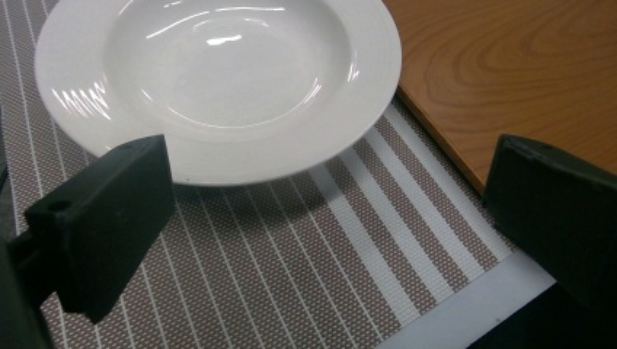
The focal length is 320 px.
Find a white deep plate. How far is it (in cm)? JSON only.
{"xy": [255, 77], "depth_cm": 21.2}
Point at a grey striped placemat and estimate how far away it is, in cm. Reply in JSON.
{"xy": [304, 261], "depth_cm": 16.4}
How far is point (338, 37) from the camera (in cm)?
21.5
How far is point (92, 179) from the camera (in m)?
0.064
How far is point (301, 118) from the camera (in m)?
0.190
